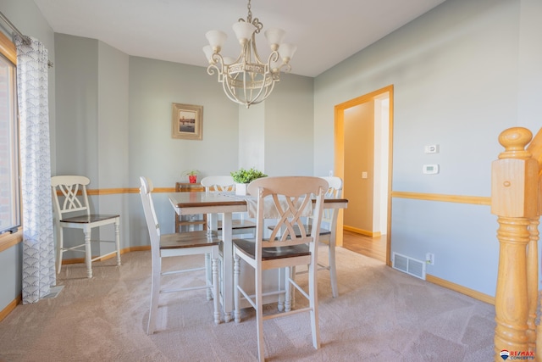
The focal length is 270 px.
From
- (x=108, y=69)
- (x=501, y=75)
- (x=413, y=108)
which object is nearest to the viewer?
(x=501, y=75)

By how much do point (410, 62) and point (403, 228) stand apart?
1770 mm

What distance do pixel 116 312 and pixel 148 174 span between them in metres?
2.19

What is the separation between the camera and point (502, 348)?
2.63 feet

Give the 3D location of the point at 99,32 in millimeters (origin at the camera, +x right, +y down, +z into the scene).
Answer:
(-1948, -1683, 3115)

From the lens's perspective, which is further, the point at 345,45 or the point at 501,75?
the point at 345,45

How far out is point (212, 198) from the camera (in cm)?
201

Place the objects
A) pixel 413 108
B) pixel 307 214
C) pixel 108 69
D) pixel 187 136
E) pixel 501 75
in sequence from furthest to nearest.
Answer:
pixel 187 136
pixel 108 69
pixel 413 108
pixel 501 75
pixel 307 214

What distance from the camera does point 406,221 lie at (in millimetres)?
2959

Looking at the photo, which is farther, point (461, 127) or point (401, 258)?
point (401, 258)

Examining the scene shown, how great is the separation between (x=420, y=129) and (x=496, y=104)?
2.23 ft

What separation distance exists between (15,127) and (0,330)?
60.0 inches

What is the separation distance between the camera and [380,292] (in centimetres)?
244

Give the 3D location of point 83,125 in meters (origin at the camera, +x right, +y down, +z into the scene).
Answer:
(-2.22, -0.66, 3.24)

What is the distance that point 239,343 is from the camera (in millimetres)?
1679

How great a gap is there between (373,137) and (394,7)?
2.37 meters

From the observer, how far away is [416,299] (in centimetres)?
229

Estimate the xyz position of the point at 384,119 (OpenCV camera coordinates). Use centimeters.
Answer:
(206, -110, 496)

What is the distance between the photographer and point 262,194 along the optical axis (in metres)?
1.47

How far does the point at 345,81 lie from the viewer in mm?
3850

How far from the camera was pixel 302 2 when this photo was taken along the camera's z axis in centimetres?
255

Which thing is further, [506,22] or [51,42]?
[51,42]

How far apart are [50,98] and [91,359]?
2795 mm
